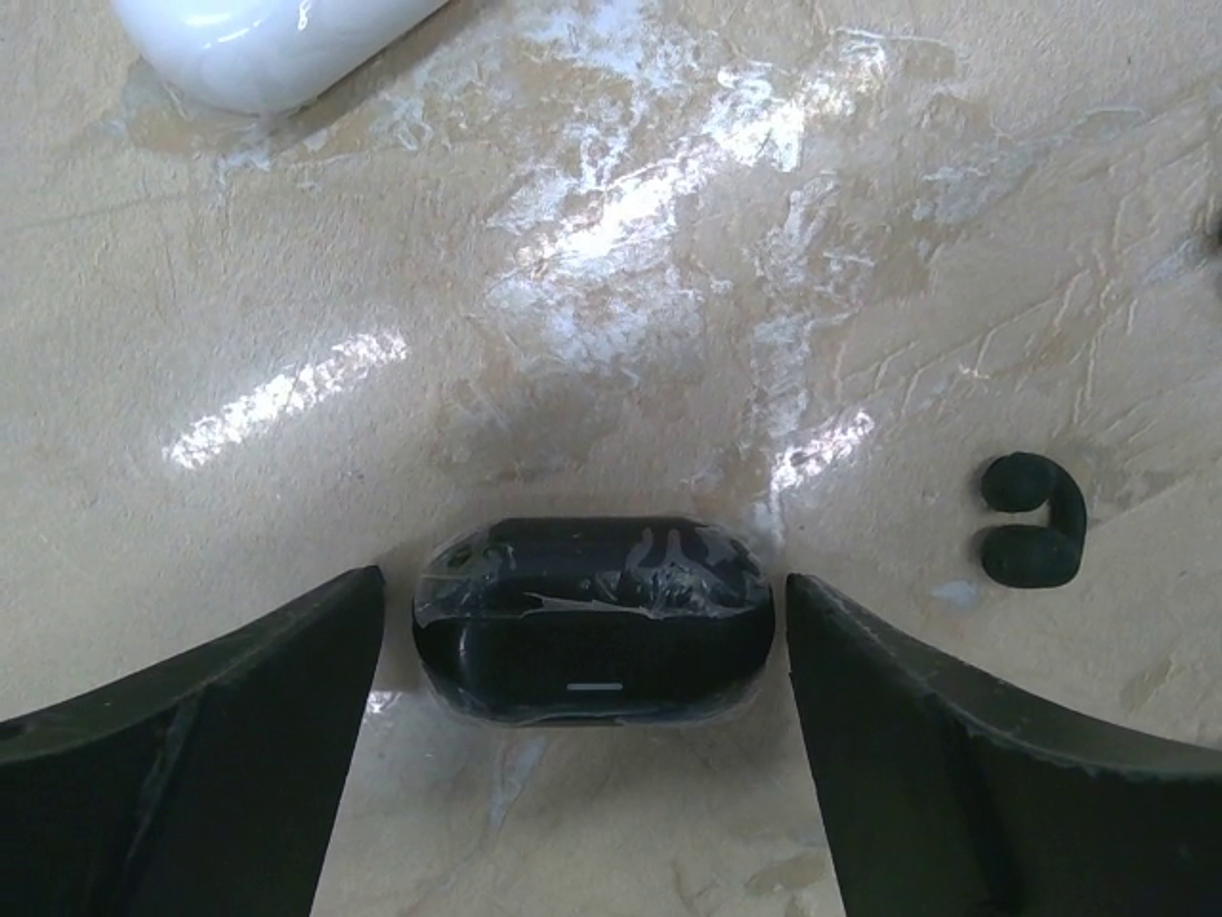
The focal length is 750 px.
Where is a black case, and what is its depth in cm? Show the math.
Position in the image: (596, 619)
Edge pixels: (413, 623), (774, 619)
Size in pixels = √((774 - 413)² + (623 - 619)²) = 361 px
Actual size ≈ 6.4 cm
Depth = focal length × actual size / size in pixels = 750 × 6.4 / 361 = 13.3 cm
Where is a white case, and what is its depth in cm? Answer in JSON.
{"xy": [270, 46], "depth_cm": 11.6}
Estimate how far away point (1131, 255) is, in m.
0.146
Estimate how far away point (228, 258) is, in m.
0.140
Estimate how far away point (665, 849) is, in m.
0.163
